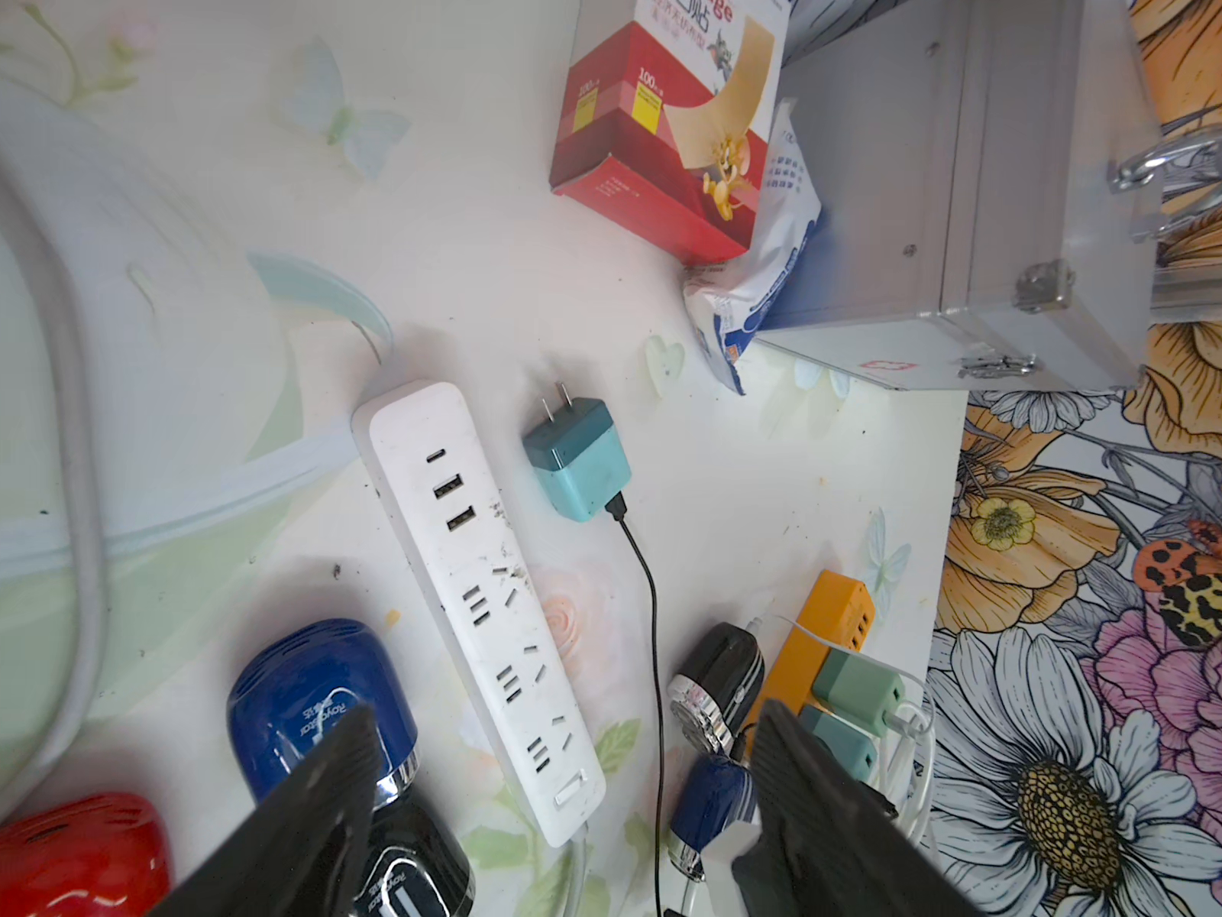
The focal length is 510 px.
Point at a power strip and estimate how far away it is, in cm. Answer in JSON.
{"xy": [416, 434], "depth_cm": 19.8}
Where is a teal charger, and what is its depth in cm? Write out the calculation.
Position in the image: (574, 450)
Endpoints: (535, 470), (616, 430)
Span in the image = √((616 - 535)² + (470 - 430)²) = 90 px
Physical span ≈ 4.4 cm
Distance = focal length · physical span / span in the image = 510 · 4.4 / 90 = 24.9 cm
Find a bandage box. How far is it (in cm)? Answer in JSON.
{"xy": [676, 65], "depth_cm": 23.5}
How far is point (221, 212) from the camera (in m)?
0.177
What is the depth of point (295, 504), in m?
0.197
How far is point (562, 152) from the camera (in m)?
0.247
